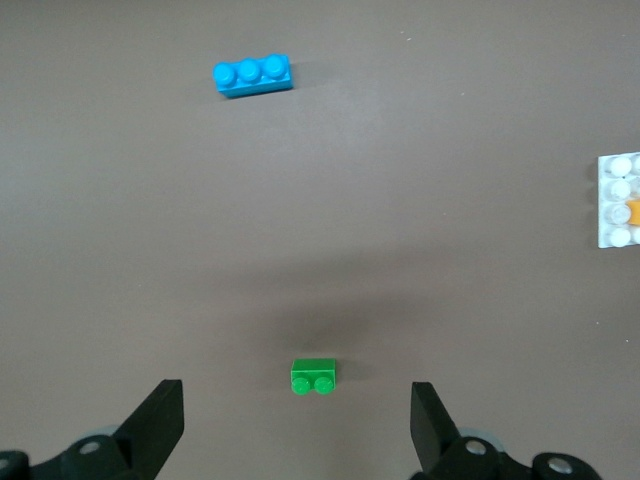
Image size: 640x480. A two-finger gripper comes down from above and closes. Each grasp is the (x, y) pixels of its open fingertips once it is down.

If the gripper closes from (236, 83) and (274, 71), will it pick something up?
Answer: No

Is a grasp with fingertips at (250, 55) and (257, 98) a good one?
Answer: Yes

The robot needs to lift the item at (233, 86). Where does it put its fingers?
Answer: [[251, 55], [258, 98]]

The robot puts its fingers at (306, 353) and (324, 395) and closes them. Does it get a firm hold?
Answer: Yes

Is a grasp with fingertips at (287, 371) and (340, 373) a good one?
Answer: Yes

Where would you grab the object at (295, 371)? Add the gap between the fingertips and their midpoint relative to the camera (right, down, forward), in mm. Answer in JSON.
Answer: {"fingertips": [[285, 375], [342, 377]], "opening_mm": 83, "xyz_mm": [-13, 192, 563]}

